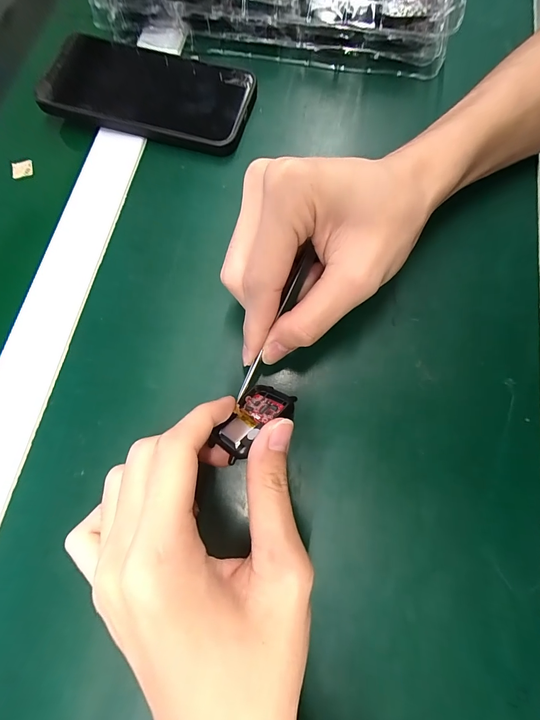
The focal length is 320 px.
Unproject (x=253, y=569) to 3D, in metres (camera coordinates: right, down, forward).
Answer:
(-0.007, 0.086, 0.133)

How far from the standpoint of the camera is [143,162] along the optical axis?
10.09 inches

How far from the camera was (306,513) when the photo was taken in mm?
181

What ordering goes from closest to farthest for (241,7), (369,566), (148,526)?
(148,526)
(369,566)
(241,7)

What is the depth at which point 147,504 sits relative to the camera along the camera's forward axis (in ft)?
0.416

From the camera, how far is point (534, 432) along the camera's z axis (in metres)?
0.193

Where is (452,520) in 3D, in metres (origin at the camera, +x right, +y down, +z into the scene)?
(0.101, 0.089, 0.179)

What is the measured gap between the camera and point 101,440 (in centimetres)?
19.2

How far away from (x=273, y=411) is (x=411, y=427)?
8.5 cm

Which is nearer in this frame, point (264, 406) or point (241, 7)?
point (264, 406)

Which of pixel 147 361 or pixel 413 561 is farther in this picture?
pixel 147 361

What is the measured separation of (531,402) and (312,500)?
0.480 feet

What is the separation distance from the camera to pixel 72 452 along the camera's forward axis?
191 mm

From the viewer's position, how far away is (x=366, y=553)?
17.3 cm

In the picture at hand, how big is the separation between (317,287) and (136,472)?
126 mm

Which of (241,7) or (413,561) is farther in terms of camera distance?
(241,7)

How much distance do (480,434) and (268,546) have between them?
0.464 feet

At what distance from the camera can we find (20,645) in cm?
16.6

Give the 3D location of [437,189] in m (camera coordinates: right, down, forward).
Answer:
(0.091, -0.093, 0.177)

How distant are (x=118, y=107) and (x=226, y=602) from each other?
32.4cm

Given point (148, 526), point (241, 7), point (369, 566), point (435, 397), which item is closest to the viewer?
point (148, 526)

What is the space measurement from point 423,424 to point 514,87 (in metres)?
0.202

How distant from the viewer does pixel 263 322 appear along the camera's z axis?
0.560ft
